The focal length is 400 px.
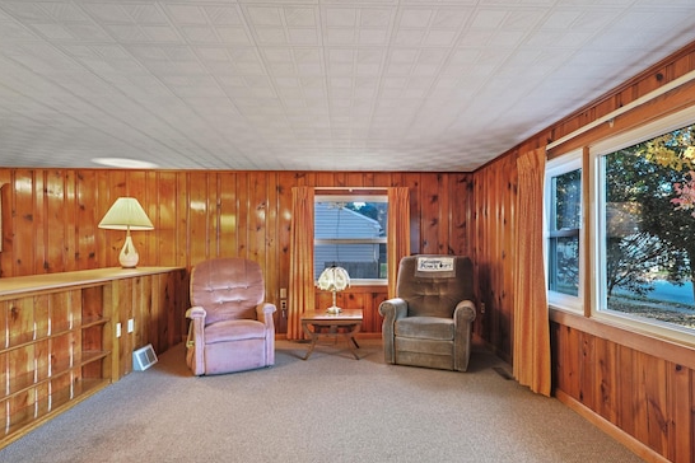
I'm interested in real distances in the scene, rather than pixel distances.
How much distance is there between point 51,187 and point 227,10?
189 inches

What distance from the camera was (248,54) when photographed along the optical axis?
78.8 inches

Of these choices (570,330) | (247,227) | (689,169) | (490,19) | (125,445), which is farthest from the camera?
(247,227)

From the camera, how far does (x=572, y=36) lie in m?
1.76

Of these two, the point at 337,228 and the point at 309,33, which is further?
the point at 337,228

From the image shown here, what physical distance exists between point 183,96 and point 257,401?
89.9 inches

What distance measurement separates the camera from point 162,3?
1574 mm

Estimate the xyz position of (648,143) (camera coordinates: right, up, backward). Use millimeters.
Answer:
(1807, 531, -2319)

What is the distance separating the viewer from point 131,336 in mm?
3984

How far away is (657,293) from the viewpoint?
2.32 metres

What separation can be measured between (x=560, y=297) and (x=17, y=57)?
3.99 metres

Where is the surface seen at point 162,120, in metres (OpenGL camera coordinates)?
(-1.44, 0.87, -3.12)

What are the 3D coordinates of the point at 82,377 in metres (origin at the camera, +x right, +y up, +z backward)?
(-2.32, -1.28, -3.58)

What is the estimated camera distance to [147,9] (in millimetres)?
1618

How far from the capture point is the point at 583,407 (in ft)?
9.11

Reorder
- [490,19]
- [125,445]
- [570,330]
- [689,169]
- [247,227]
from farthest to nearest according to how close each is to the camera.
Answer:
1. [247,227]
2. [570,330]
3. [125,445]
4. [689,169]
5. [490,19]

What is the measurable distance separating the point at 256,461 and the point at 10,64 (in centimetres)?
251

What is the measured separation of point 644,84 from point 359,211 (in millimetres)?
3569

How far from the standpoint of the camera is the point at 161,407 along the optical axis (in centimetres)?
304

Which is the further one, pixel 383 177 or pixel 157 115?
pixel 383 177

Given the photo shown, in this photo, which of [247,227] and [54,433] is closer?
[54,433]

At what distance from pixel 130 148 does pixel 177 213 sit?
1.38 meters

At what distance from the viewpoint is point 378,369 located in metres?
3.86
